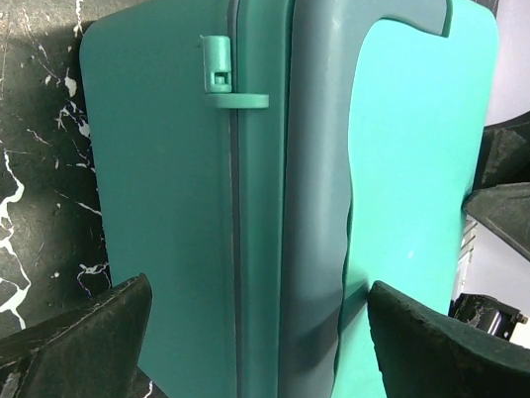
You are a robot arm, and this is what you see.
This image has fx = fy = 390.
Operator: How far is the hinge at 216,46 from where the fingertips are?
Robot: 85 millimetres
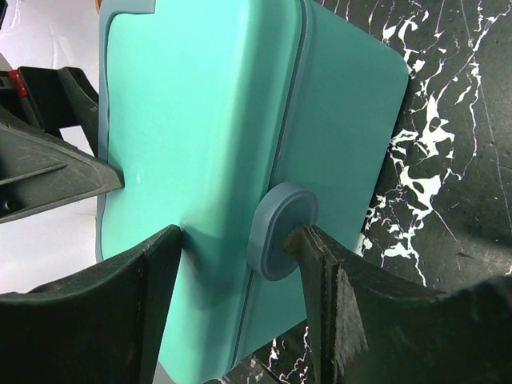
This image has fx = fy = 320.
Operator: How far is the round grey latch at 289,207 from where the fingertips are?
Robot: 26 millimetres
